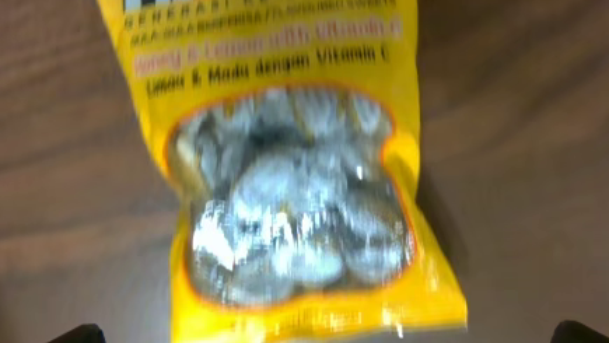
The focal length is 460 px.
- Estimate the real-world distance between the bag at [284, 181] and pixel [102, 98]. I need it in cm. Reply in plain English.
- 8.4 cm or so.
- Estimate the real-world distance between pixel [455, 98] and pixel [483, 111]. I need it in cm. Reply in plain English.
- 1.2 cm or so.
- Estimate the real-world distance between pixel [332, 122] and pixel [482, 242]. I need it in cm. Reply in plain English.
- 8.5 cm or so.
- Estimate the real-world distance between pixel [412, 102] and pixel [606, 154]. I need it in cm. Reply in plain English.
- 8.5 cm or so.
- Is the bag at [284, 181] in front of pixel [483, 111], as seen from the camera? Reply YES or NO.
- YES
